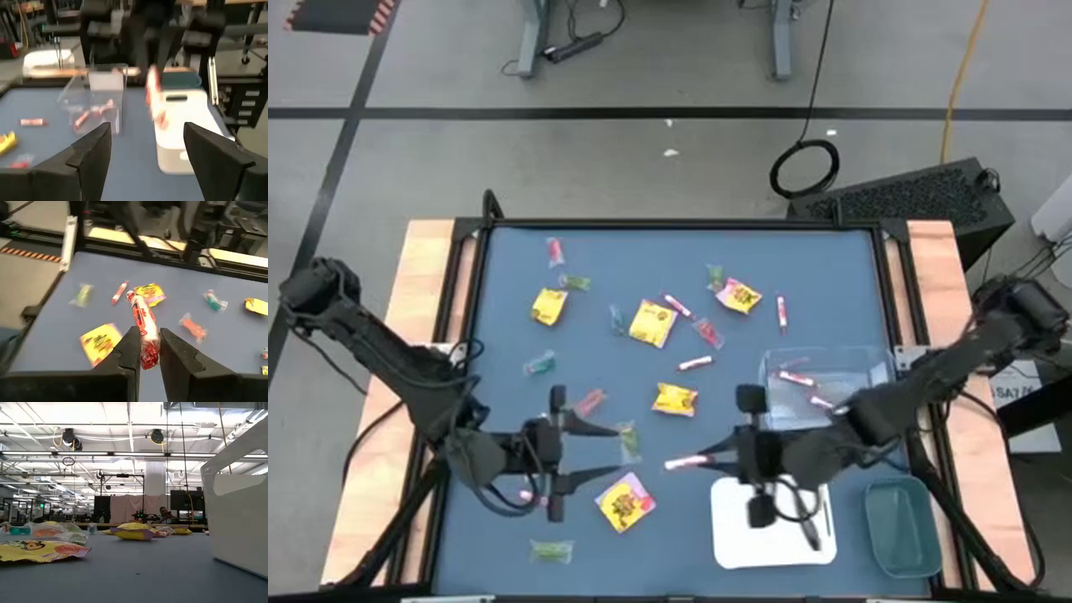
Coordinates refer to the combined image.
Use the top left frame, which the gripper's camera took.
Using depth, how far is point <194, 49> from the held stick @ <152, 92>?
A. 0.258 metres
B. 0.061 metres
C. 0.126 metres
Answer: C. 0.126 metres
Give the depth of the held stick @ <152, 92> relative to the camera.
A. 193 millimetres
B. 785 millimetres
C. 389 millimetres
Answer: A. 193 millimetres
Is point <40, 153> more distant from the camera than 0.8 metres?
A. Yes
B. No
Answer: B. No
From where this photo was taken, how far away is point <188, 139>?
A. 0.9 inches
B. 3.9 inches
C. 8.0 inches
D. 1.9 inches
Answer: B. 3.9 inches
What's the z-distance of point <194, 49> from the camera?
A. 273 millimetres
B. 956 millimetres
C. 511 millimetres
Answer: A. 273 millimetres
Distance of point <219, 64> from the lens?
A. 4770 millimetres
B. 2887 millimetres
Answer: B. 2887 millimetres
